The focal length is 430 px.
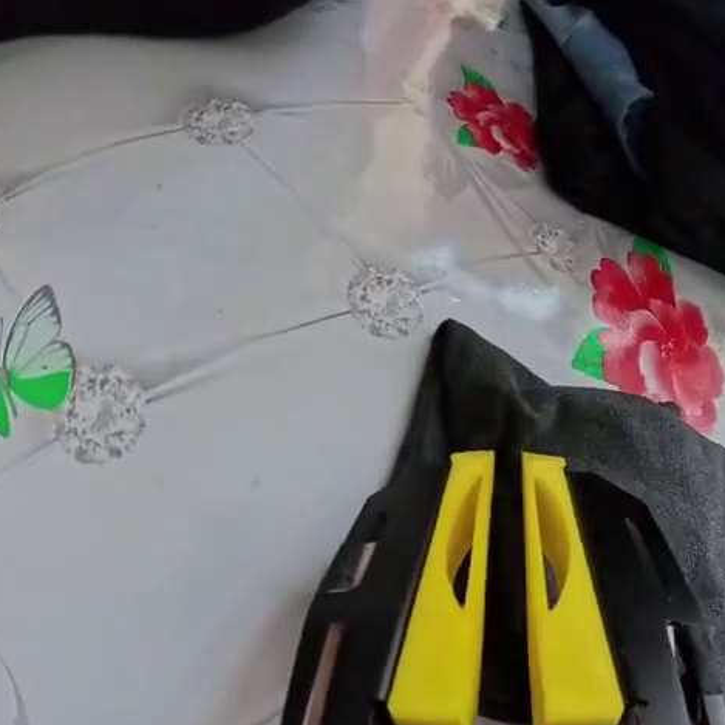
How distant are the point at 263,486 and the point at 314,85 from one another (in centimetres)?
21.5

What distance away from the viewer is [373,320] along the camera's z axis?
0.195 meters

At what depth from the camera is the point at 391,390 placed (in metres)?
0.186

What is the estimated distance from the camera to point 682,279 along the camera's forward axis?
0.293m

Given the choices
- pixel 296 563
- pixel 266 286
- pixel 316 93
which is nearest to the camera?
pixel 296 563

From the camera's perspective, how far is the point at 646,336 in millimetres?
252

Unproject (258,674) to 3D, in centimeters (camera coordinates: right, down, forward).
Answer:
(-4.6, 10.6, 13.2)

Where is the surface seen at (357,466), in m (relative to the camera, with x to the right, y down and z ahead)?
(-0.003, 0.040, 0.170)

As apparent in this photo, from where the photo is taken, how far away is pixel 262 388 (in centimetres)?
17.1

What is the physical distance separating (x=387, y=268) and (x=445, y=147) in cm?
10.1

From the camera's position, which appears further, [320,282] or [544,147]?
[544,147]

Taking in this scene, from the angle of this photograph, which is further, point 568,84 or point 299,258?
point 568,84

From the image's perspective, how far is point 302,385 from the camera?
6.92 inches

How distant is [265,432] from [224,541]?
0.042m

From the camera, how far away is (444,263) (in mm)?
218

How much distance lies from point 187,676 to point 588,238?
0.318 meters

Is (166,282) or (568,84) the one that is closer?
(166,282)

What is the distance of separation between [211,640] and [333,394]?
0.103m

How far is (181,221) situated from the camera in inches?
7.30

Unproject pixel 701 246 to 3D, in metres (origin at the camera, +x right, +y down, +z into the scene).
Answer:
(0.253, -0.107, 0.269)

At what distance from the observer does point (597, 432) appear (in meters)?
0.187

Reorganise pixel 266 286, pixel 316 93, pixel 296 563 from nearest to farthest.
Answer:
pixel 296 563
pixel 266 286
pixel 316 93

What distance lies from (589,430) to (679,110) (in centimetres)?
21.6
